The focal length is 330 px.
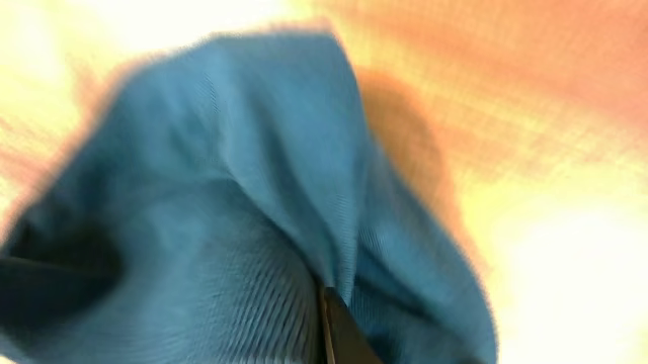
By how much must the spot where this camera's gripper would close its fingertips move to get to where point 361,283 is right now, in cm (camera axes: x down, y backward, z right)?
(2.3, -8.9, 2.3)

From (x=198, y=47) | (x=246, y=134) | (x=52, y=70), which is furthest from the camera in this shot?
(x=52, y=70)

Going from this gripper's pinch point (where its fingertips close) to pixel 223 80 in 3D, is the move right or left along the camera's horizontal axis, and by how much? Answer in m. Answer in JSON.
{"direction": "left", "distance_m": 0.054}

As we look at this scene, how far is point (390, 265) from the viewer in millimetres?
179

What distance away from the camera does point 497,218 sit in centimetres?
18.8

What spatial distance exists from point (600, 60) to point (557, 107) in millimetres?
31

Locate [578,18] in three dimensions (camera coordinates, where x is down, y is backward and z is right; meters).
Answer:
(-0.085, -0.171, 0.135)

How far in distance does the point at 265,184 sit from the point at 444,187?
0.102 metres

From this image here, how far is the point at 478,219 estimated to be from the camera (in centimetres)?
18.9

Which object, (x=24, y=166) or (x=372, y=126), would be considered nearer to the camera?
(x=372, y=126)

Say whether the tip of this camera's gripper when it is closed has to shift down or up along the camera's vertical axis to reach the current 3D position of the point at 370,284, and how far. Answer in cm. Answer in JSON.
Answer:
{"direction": "down", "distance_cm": 2.3}

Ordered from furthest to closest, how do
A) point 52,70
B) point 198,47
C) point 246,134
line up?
point 52,70 → point 198,47 → point 246,134

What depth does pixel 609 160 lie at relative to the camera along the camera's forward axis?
0.176 meters

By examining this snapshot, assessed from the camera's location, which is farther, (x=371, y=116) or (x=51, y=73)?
(x=51, y=73)

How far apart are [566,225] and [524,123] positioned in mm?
62

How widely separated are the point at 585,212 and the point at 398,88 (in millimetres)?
125

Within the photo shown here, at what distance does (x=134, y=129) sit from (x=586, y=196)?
0.274m

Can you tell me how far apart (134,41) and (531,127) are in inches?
9.56

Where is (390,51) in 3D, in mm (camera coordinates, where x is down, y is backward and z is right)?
(-74, -185, 39)

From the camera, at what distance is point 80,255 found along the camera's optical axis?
215 mm

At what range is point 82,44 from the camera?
0.211 meters

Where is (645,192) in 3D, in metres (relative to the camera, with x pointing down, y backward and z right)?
(0.006, -0.176, 0.175)

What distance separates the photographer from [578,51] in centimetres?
17.2

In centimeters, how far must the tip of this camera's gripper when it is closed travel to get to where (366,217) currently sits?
8.6

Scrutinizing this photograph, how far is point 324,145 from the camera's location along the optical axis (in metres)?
0.170

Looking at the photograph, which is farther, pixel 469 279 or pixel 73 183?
pixel 73 183

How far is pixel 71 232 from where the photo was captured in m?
0.223
